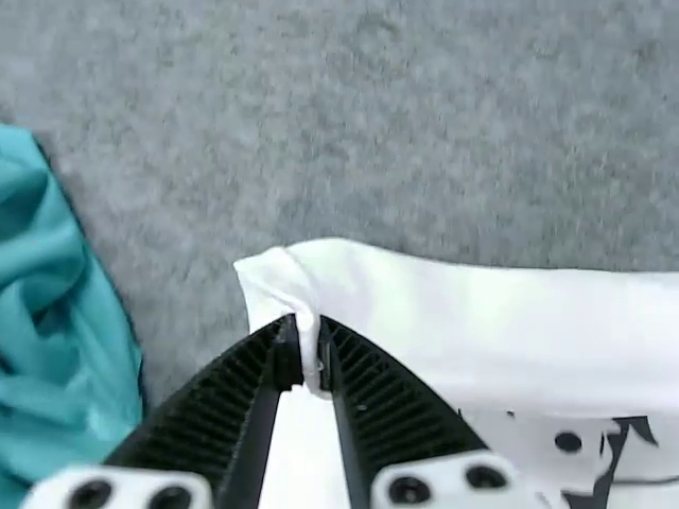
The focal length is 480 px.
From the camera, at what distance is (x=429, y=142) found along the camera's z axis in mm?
236

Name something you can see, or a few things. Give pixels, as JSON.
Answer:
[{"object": "white shirt", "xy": [488, 318]}]

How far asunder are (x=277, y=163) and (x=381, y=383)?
0.156 meters

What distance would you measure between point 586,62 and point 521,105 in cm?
4.2

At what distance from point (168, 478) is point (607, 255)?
0.219 metres

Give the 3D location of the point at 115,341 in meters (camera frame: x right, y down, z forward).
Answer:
(-0.093, 0.041, 0.214)

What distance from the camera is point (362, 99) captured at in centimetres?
24.2

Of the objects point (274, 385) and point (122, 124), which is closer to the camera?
point (274, 385)

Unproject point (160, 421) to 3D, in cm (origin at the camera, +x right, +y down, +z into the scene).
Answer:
(-3.1, 3.2, 8.9)

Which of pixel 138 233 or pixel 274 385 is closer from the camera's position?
pixel 274 385

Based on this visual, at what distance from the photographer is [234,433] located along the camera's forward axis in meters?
0.088

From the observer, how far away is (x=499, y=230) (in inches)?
8.95

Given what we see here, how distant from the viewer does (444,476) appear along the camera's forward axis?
0.243ft

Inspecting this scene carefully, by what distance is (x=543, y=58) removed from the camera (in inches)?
9.65

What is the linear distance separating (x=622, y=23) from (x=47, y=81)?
296 millimetres

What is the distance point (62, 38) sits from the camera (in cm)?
25.0

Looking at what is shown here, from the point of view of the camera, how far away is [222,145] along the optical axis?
0.237m
